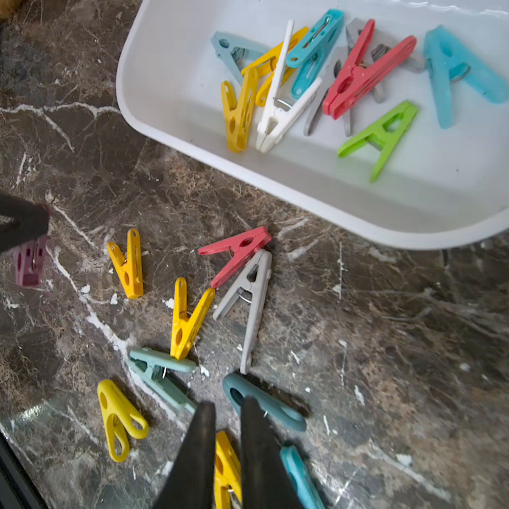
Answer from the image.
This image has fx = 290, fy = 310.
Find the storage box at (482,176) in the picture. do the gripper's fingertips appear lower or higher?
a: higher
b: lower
b
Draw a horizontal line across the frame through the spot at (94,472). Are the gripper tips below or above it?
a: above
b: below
a
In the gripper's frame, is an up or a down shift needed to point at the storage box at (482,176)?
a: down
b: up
b
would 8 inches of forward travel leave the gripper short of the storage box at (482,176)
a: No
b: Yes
a
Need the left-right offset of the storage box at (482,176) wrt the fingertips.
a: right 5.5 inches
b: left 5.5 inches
a
